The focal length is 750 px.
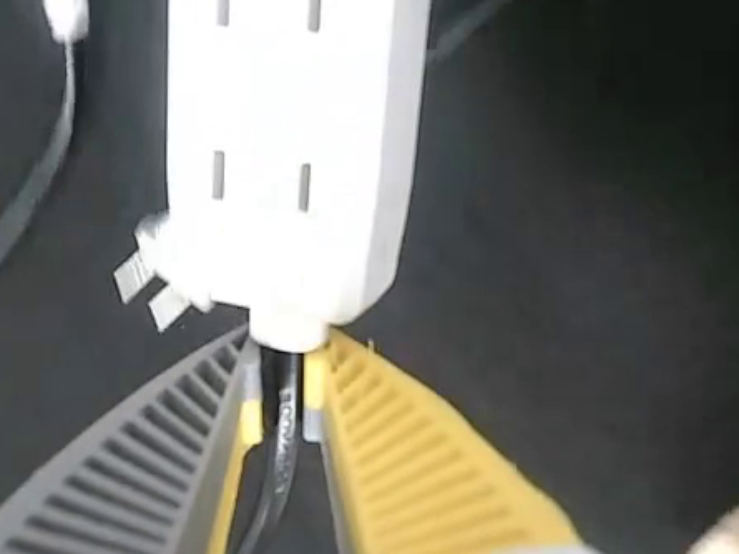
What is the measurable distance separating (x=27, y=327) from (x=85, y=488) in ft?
0.481

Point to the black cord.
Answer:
(283, 425)

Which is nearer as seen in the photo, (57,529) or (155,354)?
(57,529)

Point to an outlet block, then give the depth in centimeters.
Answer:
(299, 120), 10.3 centimeters

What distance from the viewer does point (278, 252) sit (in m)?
0.110

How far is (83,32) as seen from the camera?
0.181 m

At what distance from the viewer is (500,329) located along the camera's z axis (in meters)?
0.221

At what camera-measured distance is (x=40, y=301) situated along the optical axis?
0.216 metres

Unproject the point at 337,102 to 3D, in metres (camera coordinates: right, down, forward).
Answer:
(-0.004, -0.024, 0.101)

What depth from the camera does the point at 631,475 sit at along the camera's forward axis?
0.801 ft

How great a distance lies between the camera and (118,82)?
0.187m

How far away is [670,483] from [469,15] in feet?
0.516

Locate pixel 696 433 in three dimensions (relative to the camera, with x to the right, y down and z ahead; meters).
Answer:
(0.097, 0.046, 0.237)

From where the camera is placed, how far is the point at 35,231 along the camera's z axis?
206 mm

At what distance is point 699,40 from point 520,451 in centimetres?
12.8

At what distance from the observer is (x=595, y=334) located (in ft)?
0.728

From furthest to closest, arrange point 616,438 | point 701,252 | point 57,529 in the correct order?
point 616,438 > point 701,252 > point 57,529

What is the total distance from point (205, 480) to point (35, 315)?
0.145 metres

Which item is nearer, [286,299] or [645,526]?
[286,299]
